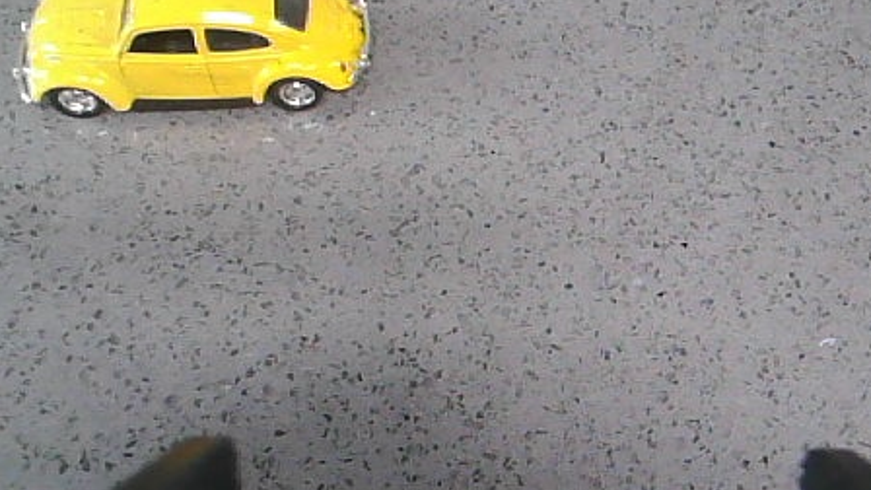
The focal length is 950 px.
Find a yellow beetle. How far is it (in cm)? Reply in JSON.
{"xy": [193, 28], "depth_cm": 29.2}
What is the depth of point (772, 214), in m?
0.312
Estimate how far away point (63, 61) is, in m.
0.298
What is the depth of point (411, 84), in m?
0.330
